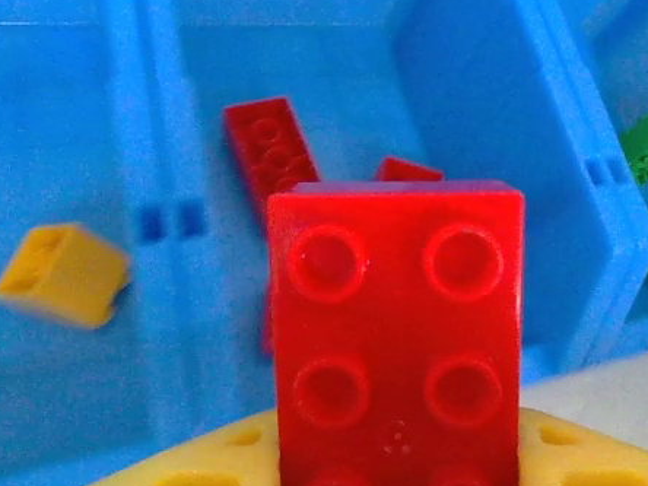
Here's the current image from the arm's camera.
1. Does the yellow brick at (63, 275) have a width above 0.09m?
No
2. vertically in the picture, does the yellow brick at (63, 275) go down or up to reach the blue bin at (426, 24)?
Up
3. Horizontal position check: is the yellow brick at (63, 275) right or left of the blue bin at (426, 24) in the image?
Left
